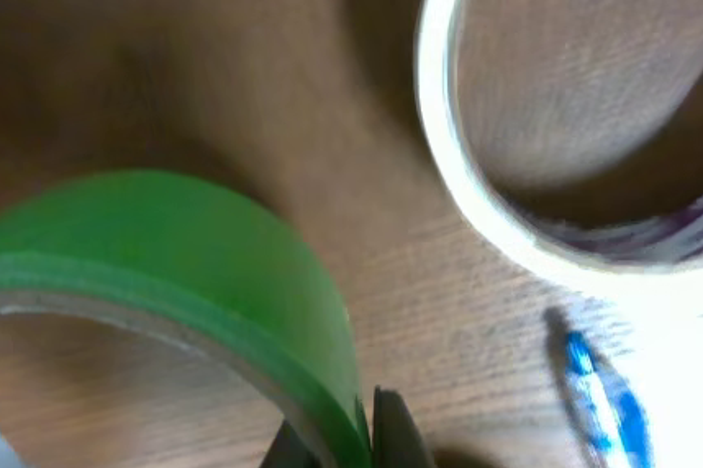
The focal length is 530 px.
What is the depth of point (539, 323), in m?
0.137
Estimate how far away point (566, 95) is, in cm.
12.0
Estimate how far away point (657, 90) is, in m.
0.118
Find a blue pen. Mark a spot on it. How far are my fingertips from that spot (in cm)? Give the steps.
Where the fingertips would meet: at (349, 416), depth: about 9.5 cm
Blue pen: at (612, 421), depth: about 13.6 cm
Forward = object depth - fingertip depth = 13.6 - 9.5 = 4.1 cm
Right of the fingertips: about 6.7 cm
Down from the fingertips: about 1.7 cm
Distance = sqrt(forward^2 + right^2 + down^2) = sqrt(4.1^2 + 6.7^2 + 1.7^2) = 8.0 cm
